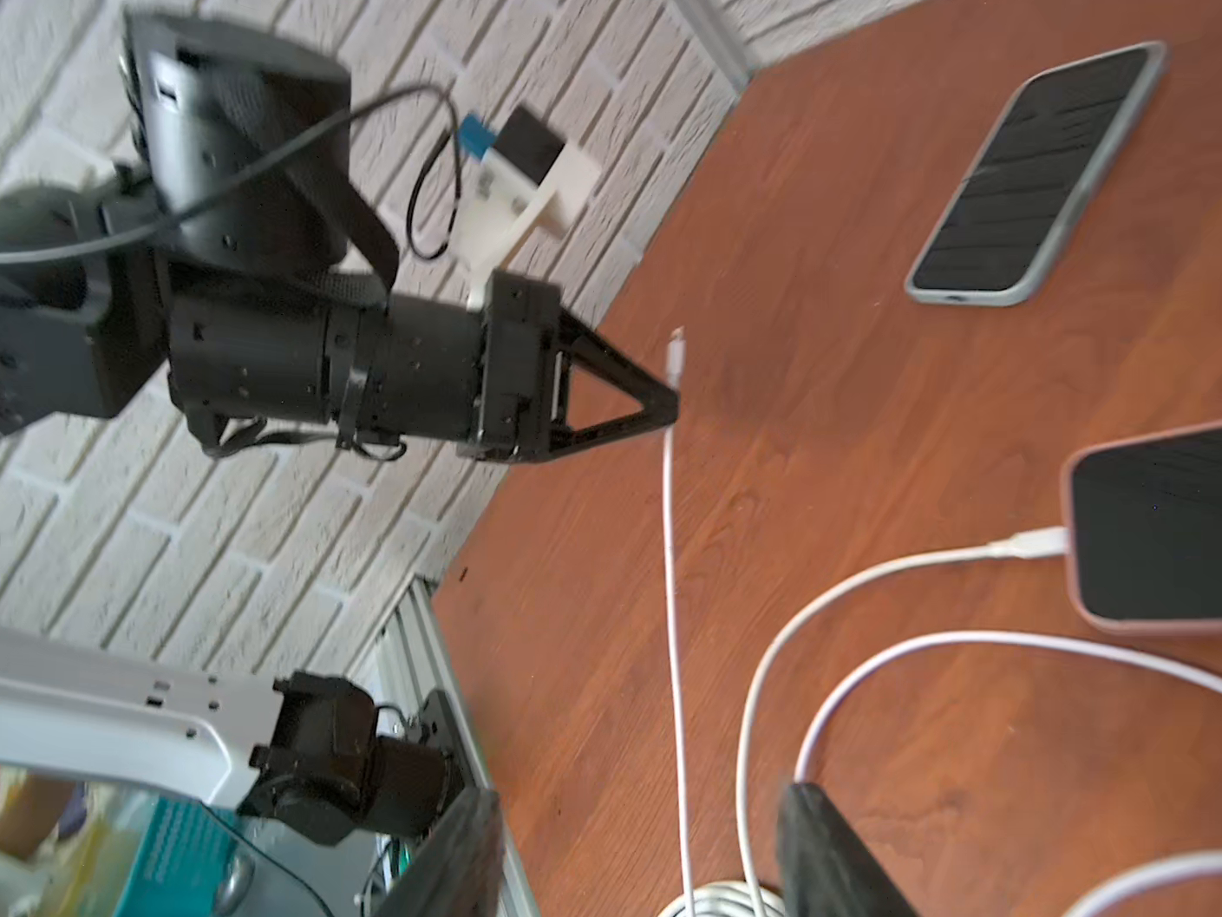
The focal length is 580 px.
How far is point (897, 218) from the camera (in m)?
0.40
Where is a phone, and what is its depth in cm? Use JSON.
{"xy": [995, 245], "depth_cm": 32.2}
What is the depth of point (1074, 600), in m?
0.23
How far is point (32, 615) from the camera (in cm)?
56.8
